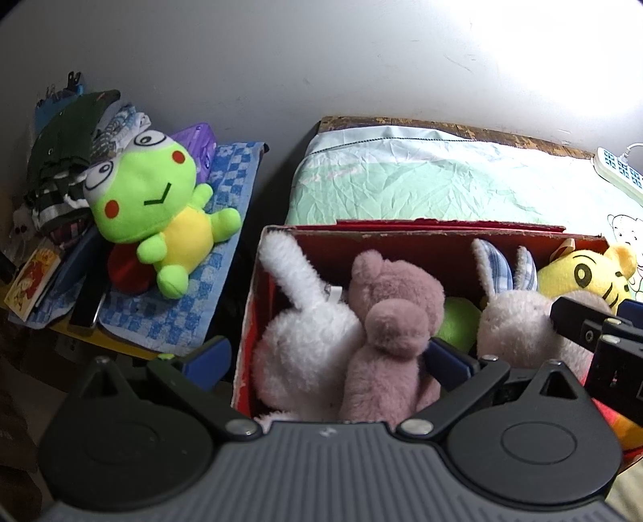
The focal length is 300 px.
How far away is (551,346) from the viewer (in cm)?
11.8

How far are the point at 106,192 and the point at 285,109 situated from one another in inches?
16.74

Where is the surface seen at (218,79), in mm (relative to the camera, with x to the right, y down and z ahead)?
(-234, -387, 496)

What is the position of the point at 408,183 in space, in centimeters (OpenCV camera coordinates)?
(11.4, -12.4, 42.2)

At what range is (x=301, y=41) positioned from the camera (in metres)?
0.431

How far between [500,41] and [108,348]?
81.8 cm

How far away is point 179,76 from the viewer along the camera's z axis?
48.2 centimetres

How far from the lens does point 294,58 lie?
461 millimetres

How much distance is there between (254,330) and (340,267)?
8.1 centimetres

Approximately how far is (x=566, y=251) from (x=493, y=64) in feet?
1.465

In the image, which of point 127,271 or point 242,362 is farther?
point 127,271

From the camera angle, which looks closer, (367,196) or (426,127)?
(367,196)

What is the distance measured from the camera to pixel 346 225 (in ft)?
0.678

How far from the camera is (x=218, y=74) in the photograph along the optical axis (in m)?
0.487

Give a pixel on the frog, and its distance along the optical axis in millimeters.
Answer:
[161,209], 291 millimeters

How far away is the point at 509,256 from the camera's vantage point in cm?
20.4

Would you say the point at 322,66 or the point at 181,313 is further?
the point at 322,66

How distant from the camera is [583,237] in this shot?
18.9 cm
